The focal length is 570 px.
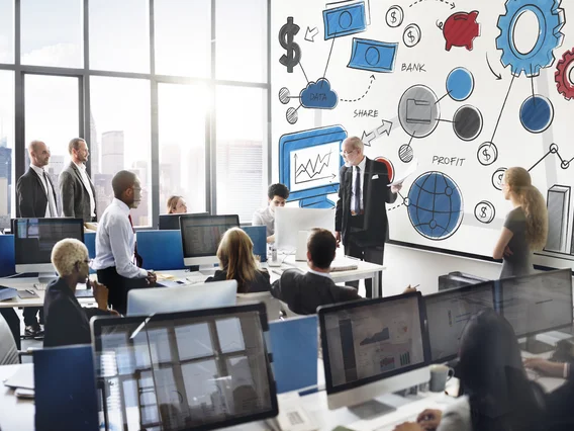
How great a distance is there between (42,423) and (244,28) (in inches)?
245

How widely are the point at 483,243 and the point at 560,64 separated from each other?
134 cm

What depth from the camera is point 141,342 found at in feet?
5.17

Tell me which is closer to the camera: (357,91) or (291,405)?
(291,405)

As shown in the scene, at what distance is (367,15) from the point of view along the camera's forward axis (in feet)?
17.6

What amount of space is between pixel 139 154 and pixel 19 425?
509 cm

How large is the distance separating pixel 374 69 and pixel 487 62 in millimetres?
1366

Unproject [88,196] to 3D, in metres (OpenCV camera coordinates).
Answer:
(-1.92, -0.18, 5.50)

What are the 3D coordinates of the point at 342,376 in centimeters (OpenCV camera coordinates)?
(17, 51, 179)

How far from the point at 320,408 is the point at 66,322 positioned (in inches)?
46.8

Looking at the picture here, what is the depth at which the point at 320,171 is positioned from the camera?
6.26 metres

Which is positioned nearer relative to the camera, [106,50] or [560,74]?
[560,74]

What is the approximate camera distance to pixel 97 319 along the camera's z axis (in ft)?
5.15

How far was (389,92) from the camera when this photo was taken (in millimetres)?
5063

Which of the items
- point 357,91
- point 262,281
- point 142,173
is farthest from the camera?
point 142,173

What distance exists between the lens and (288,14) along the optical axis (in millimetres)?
6684

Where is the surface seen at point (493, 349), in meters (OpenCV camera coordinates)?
(0.73, 0.47, 2.01)

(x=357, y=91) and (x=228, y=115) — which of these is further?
(x=228, y=115)

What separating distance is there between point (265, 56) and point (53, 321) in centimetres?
547

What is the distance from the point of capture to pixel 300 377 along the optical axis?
1.92 metres

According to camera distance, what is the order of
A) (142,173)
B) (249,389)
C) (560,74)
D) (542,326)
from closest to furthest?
(249,389)
(542,326)
(560,74)
(142,173)

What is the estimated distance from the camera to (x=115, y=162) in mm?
6609

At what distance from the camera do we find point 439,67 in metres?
4.48
